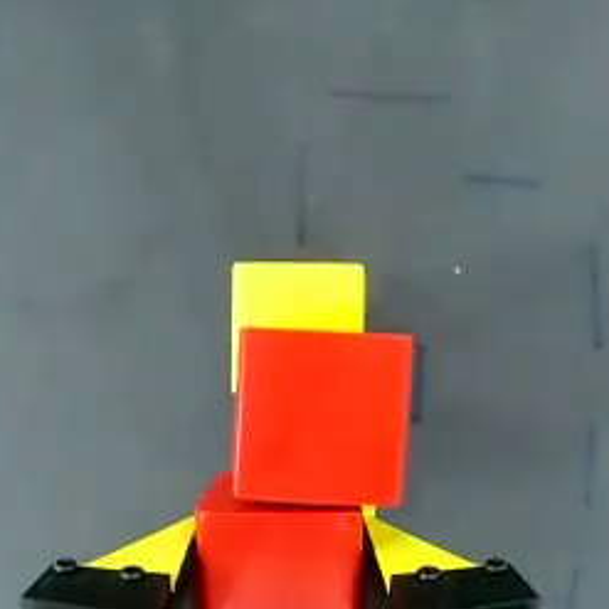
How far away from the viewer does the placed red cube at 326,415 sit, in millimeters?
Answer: 84 millimeters
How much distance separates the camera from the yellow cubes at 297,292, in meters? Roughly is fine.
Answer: 0.12 meters
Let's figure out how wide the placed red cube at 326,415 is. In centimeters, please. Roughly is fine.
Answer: 3 centimeters
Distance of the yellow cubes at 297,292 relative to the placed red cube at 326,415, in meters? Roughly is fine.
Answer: 0.04 meters
